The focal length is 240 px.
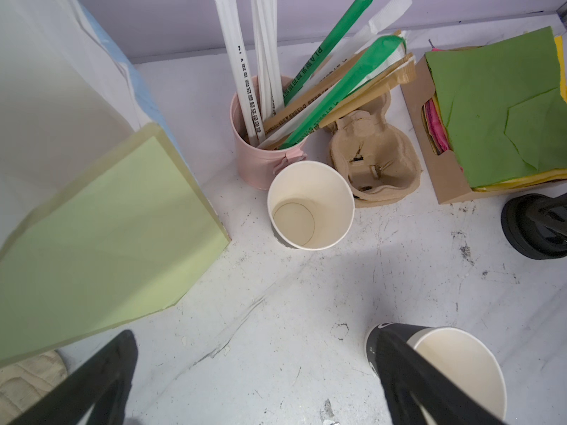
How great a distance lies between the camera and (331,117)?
22.4 cm

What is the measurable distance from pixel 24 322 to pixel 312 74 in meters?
0.275

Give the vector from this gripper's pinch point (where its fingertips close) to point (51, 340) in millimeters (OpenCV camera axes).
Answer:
(-102, 9, 11)

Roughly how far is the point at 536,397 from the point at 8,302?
1.730ft

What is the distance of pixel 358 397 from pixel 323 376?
0.048 meters

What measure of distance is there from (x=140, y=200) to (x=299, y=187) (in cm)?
22.6

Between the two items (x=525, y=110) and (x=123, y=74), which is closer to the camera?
(x=123, y=74)

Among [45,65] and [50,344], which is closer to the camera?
[50,344]

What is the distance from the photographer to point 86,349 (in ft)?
0.917

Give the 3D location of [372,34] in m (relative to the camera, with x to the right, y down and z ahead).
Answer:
(0.072, -0.137, 0.204)

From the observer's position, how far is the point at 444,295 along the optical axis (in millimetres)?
357

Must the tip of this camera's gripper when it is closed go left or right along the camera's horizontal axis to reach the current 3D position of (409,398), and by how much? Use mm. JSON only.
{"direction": "right", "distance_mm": 53}

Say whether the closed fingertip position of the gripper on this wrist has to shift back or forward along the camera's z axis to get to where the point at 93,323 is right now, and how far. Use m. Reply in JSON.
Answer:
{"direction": "forward", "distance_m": 0.038}

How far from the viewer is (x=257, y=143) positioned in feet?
1.031

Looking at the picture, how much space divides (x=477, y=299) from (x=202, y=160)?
43.2 centimetres

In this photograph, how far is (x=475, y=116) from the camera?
1.243ft

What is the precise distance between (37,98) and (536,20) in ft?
2.682

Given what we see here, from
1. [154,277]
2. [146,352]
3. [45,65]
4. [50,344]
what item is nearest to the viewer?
[50,344]

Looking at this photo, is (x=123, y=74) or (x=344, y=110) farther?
(x=344, y=110)

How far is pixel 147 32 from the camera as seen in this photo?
0.369m

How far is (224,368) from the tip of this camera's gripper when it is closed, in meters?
0.252

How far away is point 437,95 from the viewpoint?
14.41 inches

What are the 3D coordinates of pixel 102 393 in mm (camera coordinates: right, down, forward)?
(-57, 53, 70)

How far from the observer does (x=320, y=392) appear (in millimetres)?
307

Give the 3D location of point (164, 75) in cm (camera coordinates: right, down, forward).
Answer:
(-20.1, -21.5, 38.1)

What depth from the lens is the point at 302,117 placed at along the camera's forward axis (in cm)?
23.9

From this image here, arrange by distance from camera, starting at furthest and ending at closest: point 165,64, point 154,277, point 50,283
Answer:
point 165,64
point 154,277
point 50,283
